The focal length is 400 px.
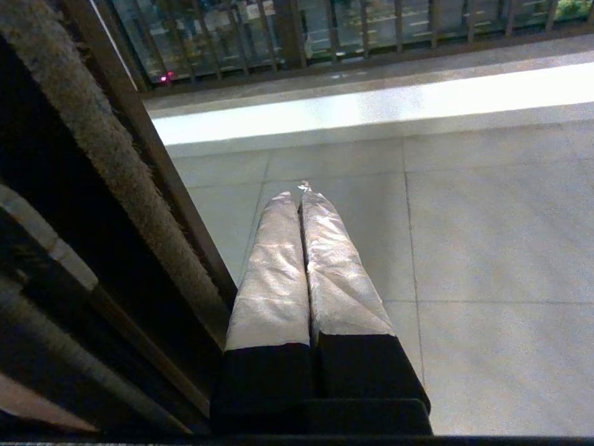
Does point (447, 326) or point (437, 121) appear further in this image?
point (437, 121)

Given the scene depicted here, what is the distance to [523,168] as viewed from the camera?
1.52m

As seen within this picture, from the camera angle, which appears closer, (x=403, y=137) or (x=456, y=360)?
(x=456, y=360)

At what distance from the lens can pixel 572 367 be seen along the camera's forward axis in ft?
3.57

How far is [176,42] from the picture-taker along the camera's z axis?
181.0cm

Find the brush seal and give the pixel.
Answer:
[99, 142]

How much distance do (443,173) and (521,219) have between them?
1.034ft

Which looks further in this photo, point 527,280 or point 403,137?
point 403,137

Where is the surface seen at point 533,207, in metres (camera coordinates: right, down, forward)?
(0.771, -0.051, 1.410)

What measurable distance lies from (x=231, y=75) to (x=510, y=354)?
1572 mm

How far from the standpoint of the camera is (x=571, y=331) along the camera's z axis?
114.5 cm

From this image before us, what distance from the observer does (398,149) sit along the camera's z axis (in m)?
1.71

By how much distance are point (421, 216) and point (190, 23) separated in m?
1.27

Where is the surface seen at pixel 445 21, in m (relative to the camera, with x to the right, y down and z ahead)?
(0.552, -0.760, 1.595)

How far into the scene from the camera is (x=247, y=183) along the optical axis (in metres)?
1.79

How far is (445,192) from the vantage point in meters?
1.52

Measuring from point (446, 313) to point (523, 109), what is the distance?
876mm

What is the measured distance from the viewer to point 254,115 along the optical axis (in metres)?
1.84
